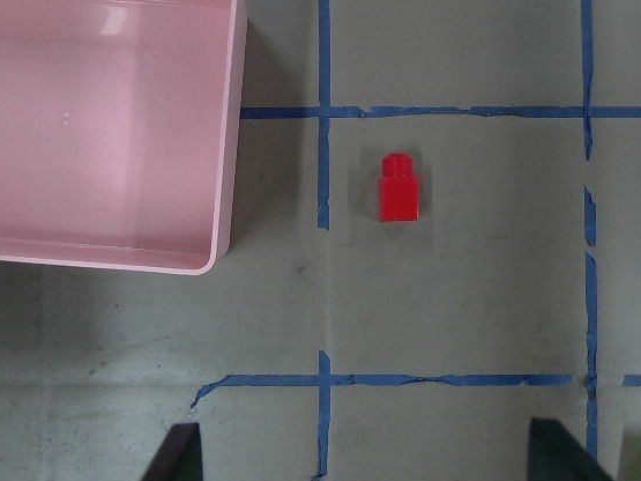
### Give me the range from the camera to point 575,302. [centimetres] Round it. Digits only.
48

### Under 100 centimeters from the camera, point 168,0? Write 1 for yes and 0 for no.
1

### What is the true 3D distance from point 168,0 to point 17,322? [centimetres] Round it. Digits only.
32

